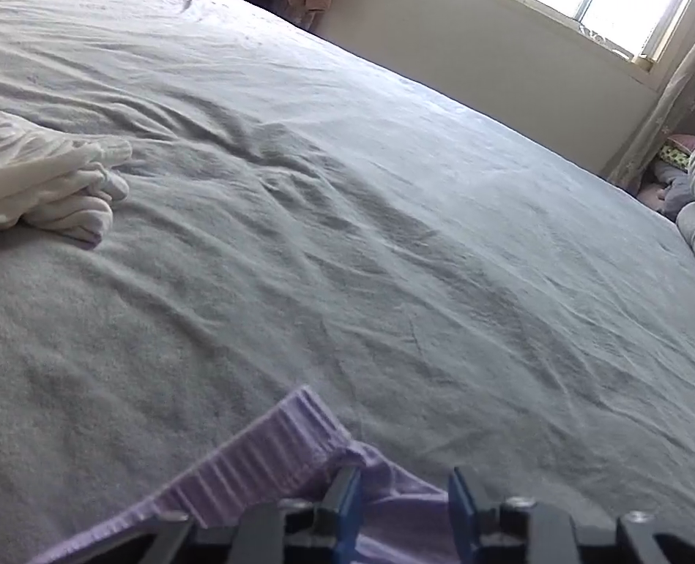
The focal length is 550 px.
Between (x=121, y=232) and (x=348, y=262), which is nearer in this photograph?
(x=121, y=232)

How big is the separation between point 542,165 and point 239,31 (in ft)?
2.286

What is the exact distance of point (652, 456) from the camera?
26.1cm

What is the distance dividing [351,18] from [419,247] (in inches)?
92.11

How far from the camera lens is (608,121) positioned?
223.4cm

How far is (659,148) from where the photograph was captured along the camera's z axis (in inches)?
80.27

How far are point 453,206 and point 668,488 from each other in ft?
1.074

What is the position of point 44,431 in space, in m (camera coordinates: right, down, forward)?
(-0.091, 0.041, 0.140)

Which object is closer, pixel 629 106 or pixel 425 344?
pixel 425 344

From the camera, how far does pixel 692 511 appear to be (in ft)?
0.752

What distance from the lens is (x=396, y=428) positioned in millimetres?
207

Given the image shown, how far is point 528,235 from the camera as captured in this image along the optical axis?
0.535m

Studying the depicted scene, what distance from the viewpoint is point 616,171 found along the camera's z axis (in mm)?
2152

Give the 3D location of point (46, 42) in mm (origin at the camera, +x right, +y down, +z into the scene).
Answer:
(-351, -287, 523)

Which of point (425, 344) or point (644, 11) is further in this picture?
point (644, 11)

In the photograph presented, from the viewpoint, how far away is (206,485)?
133mm

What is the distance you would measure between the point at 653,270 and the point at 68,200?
0.737 meters

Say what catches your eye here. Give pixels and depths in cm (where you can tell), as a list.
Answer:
- grey bed sheet (408,245): 37.7 cm
- ribbed waistband (261,464)
